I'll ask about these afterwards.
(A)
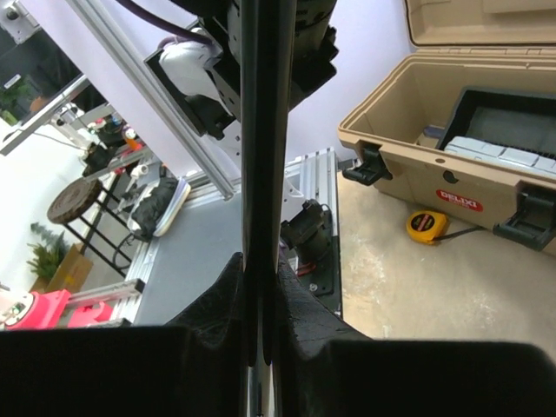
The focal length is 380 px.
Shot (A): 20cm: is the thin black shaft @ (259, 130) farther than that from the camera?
no

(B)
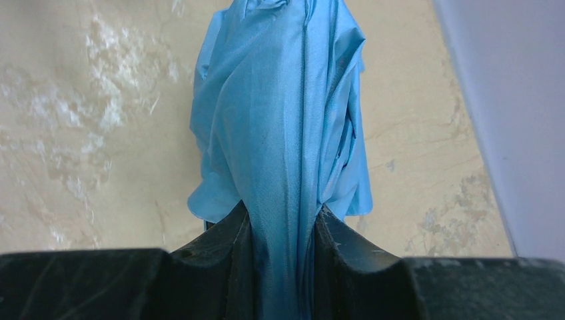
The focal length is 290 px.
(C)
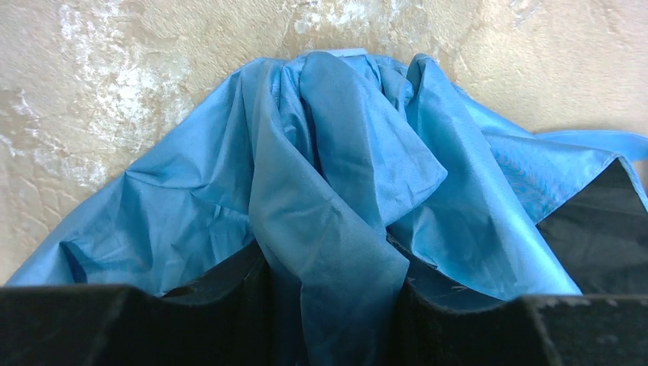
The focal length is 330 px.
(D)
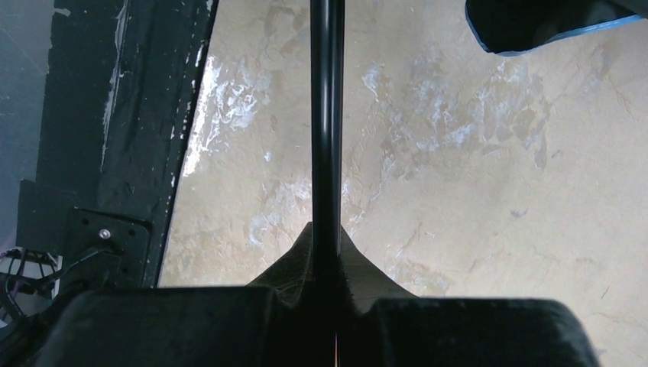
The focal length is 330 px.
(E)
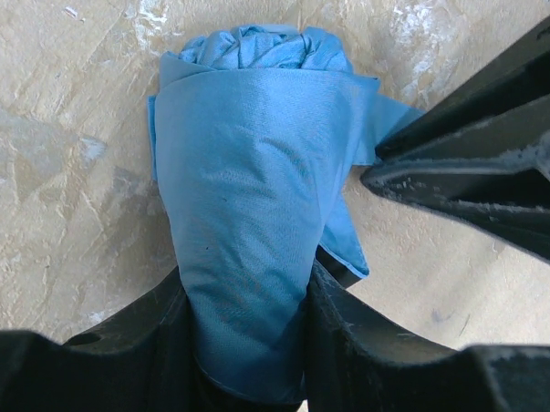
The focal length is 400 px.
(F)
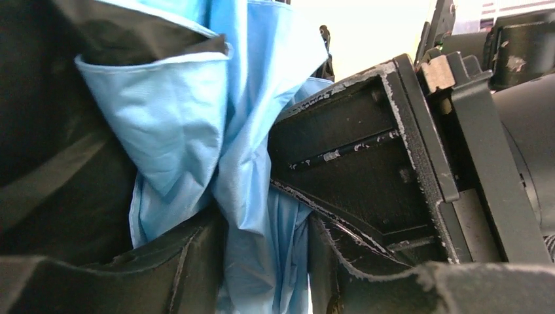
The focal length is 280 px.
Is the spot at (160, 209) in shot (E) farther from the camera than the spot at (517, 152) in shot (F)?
yes

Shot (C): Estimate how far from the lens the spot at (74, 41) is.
about 10.6cm

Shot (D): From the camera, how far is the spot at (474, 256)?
about 35.5cm

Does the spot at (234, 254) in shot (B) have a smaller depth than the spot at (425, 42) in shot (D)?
yes

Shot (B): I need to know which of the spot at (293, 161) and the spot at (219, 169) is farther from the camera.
the spot at (219, 169)

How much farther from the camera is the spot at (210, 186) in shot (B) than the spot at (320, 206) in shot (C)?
7.5cm

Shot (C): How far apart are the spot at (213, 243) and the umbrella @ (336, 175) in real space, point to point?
about 5.9cm

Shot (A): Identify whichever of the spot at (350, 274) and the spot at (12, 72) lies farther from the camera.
the spot at (12, 72)

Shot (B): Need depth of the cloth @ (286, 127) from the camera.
about 9.5cm

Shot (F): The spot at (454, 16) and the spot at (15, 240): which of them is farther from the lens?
the spot at (454, 16)

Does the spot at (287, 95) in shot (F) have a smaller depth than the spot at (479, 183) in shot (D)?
yes

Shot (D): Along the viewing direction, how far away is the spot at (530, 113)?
about 31.7cm

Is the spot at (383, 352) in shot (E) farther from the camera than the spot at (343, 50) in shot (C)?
no

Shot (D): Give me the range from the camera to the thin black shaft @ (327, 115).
about 8.6cm

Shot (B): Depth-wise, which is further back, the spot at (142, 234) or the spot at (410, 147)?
the spot at (410, 147)

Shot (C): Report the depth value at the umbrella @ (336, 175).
about 9.7cm

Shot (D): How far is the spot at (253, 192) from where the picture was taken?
about 31.6cm

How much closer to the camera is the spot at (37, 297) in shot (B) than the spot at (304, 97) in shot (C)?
7.0cm

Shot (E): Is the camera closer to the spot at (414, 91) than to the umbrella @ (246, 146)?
no

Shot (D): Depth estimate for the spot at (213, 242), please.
about 32.6cm

